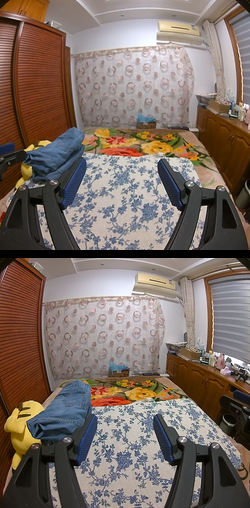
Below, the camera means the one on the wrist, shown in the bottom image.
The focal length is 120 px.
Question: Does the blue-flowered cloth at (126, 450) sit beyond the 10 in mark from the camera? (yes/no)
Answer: yes

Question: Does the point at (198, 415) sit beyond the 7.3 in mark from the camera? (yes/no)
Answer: yes

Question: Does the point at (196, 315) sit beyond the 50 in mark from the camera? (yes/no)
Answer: yes

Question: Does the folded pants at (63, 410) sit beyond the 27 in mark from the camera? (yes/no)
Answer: no

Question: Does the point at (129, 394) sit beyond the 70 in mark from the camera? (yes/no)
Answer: no

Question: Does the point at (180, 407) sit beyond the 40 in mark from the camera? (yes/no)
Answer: no

